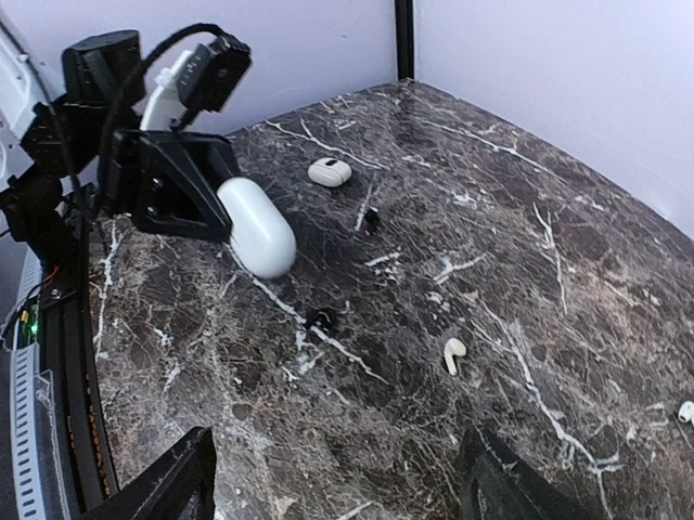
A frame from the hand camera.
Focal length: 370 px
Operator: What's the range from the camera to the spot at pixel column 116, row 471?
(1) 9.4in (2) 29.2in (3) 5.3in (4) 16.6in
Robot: (1) 9.4in
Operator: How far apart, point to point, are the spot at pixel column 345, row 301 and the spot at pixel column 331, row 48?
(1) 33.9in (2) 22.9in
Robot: (2) 22.9in
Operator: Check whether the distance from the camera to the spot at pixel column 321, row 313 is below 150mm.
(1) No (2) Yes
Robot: (1) No
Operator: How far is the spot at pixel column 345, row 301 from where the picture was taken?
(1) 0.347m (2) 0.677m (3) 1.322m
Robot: (1) 0.347m
